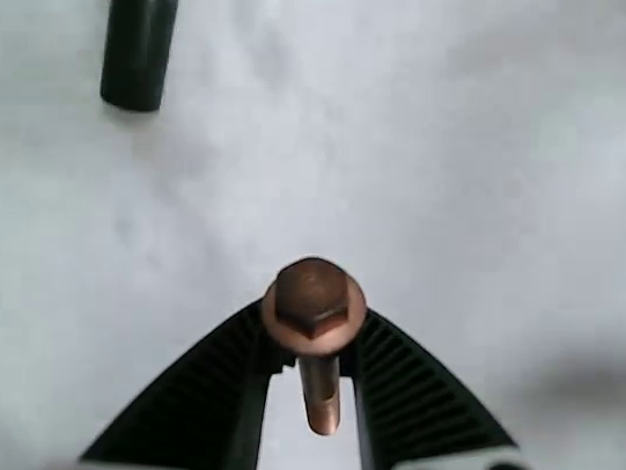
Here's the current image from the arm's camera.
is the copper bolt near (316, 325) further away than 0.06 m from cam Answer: yes
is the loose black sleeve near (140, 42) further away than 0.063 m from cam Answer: yes
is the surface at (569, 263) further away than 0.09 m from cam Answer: yes
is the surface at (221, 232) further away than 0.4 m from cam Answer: no
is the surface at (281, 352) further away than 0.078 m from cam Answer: yes
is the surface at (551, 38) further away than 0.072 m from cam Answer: yes
